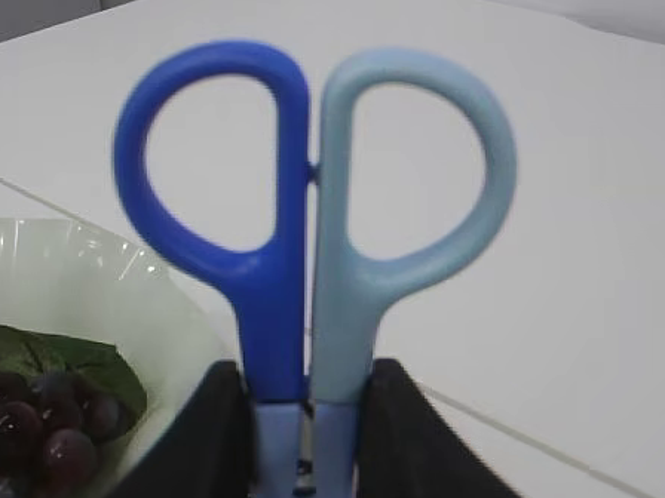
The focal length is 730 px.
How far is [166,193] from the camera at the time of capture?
0.477 meters

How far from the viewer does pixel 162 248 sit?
101mm

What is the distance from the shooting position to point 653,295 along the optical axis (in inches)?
15.99

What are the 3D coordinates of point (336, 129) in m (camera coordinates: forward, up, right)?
(0.094, 0.015, 0.000)

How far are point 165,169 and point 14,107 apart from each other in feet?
0.562

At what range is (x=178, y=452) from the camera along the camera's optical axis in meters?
0.088

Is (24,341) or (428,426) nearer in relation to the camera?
(428,426)

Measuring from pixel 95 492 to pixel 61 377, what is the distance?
1.88 inches

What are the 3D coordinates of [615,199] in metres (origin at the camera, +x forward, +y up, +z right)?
(0.489, 0.033, 0.186)

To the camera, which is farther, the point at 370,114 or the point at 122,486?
the point at 370,114

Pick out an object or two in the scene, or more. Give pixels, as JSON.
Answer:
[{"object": "blue-handled scissors", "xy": [312, 218]}]

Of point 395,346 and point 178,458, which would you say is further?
point 395,346

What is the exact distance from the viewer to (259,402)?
0.111m

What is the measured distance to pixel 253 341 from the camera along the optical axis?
0.106 metres

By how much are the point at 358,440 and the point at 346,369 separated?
1.4 centimetres

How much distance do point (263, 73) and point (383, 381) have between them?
4.8 centimetres

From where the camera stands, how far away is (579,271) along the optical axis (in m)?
0.421

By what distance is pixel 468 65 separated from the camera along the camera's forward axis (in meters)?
0.683
